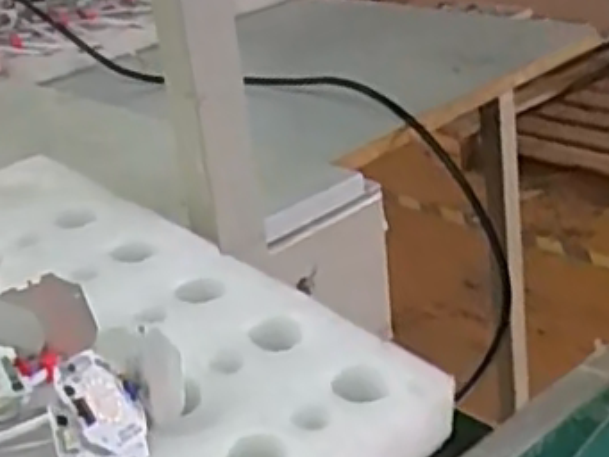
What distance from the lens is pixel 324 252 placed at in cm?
77.6

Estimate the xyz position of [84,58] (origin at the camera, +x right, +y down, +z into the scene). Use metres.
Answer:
(-0.262, -0.204, 1.240)

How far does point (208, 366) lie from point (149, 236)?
5.05 inches

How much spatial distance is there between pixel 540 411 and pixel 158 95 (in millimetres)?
752

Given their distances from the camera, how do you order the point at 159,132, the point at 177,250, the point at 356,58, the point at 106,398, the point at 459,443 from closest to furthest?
the point at 106,398 → the point at 459,443 → the point at 177,250 → the point at 159,132 → the point at 356,58

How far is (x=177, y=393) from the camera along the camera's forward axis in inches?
19.45

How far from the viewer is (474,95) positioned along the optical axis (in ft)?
3.375

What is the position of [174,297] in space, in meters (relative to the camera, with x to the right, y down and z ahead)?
(-0.073, 0.038, 0.582)

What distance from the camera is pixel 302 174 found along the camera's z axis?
753 millimetres

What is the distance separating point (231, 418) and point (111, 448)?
66 mm

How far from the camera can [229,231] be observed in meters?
0.695

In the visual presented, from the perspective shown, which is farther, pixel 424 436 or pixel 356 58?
pixel 356 58

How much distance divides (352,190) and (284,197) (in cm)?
6.9

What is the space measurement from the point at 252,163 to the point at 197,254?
0.350 ft

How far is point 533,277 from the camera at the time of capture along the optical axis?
7.416 ft

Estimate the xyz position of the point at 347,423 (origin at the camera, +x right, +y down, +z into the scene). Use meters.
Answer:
(0.020, 0.091, 0.488)

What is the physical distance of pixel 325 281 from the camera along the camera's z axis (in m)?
0.784

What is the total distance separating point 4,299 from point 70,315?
1.37 inches

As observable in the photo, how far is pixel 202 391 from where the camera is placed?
0.517 meters

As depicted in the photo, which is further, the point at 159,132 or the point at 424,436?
the point at 159,132

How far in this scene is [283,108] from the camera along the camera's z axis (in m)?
1.080

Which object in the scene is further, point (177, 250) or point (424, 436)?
point (177, 250)

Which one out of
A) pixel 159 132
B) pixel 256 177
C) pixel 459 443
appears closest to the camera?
pixel 459 443
